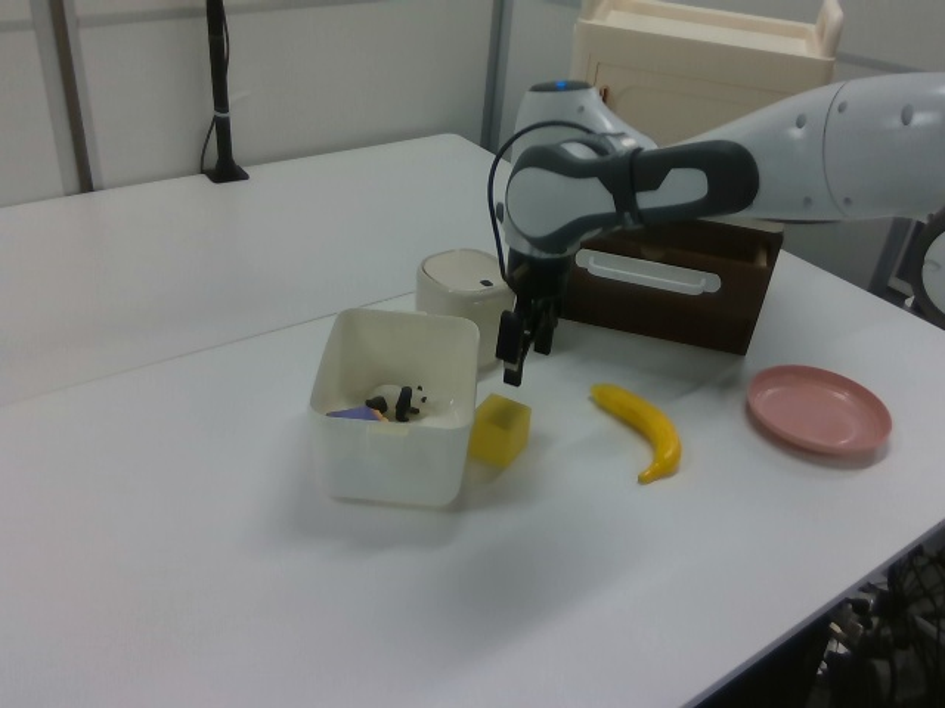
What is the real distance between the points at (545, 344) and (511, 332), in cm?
12.6
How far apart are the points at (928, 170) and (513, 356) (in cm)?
49.2
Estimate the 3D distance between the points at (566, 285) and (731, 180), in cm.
33.2
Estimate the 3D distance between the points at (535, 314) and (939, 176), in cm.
48.7
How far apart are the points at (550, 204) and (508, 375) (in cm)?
28.6
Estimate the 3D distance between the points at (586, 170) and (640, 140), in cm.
12.5
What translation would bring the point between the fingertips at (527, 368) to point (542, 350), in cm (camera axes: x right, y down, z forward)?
2.1, -2.2, 3.2
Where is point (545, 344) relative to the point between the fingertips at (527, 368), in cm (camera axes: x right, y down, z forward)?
2.4, -3.0, 2.6
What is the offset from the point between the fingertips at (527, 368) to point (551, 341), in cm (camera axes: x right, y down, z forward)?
3.1, -3.3, 2.0
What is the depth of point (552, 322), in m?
1.11
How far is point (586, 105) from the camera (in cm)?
91.1
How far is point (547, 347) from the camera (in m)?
1.14
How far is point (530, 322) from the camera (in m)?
1.04
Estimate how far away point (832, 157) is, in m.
0.69
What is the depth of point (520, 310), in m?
1.03
